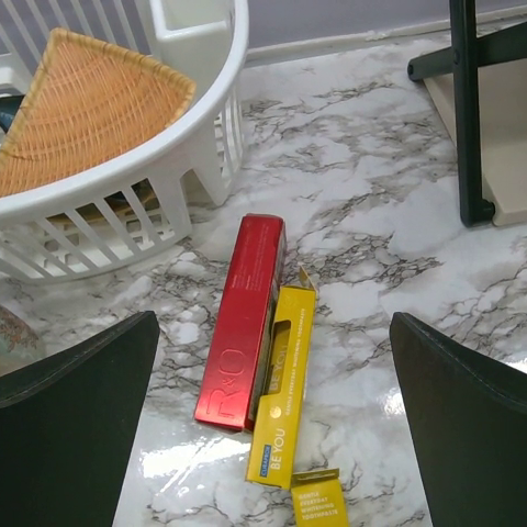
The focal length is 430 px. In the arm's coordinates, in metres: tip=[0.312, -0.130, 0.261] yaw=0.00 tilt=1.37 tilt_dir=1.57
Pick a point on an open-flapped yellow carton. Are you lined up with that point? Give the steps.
Open-flapped yellow carton: pixel (270, 466)
Spot straight below the gripper: (286, 420)
Offset right in the picture ≈ -0.012 m
Offset up in the picture ≈ -0.032 m
Picture right, in the arm's axes = (cos(yaw), sin(yaw)) = (cos(0.00), sin(0.00)) = (1.000, 0.000)
Picture up, in the arm's axes = (-sin(yaw), cos(yaw)) = (0.000, 1.000)
Move = offset right × picture right + offset up × picture up = -0.012 × (1.000, 0.000) + (-0.032) × (0.000, 1.000) = (-0.012, -0.032) m
Goal = tip + move = (0.312, -0.130) + (-0.012, -0.032) = (0.300, -0.162) m
Length of the move = √((-0.012)² + (-0.032)²) = 0.034 m
Lined up (within 0.02 m)? 0.034 ≥ 0.02, so no
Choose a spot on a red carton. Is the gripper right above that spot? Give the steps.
Red carton: pixel (236, 362)
Spot straight below the gripper: (286, 420)
Offset right in the picture ≈ -0.039 m
Offset up in the picture ≈ 0.043 m
Picture right, in the arm's axes = (cos(yaw), sin(yaw)) = (cos(0.00), sin(0.00)) = (1.000, 0.000)
Picture up, in the arm's axes = (-sin(yaw), cos(yaw)) = (0.000, 1.000)
Move = offset right × picture right + offset up × picture up = -0.039 × (1.000, 0.000) + 0.043 × (0.000, 1.000) = (-0.039, 0.043) m
Goal = tip + move = (0.312, -0.130) + (-0.039, 0.043) = (0.273, -0.087) m
Length of the move = √((-0.039)² + 0.043²) = 0.058 m
Lined up (within 0.02 m)? 0.058 ≥ 0.02, so no
